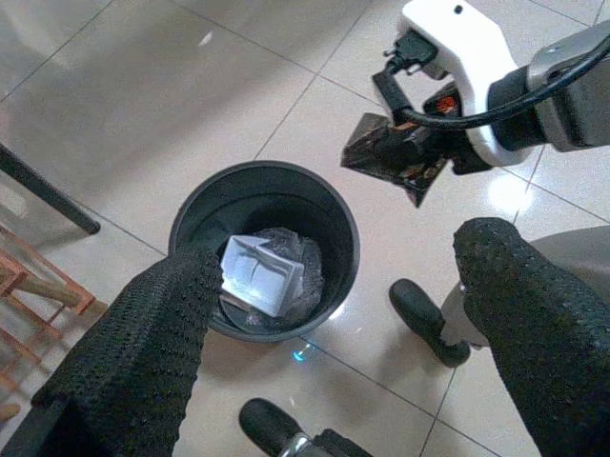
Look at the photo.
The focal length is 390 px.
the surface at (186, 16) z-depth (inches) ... 35
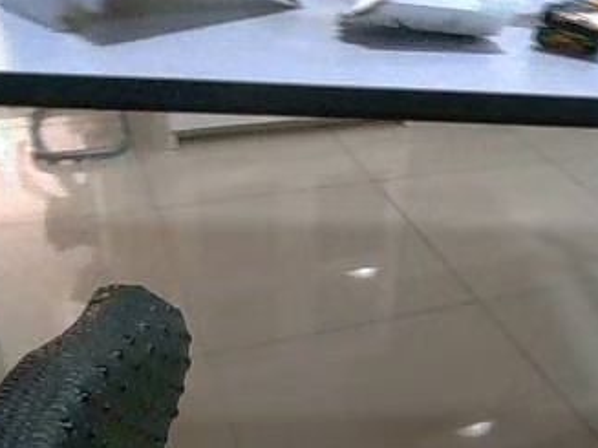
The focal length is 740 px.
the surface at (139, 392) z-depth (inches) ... 3
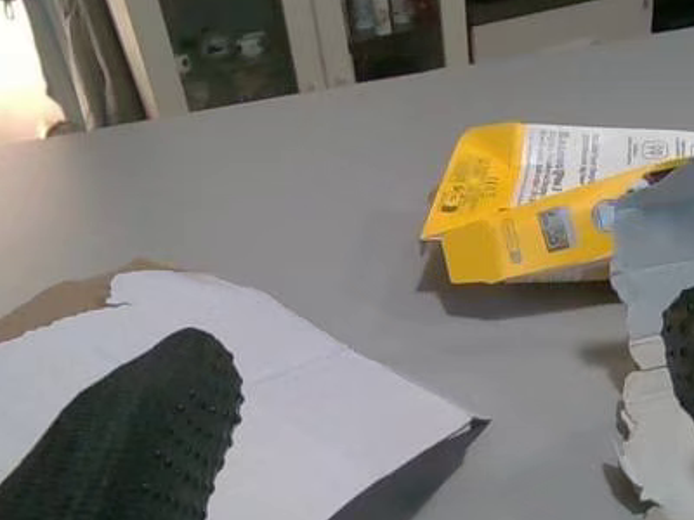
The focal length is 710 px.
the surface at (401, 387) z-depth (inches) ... 9
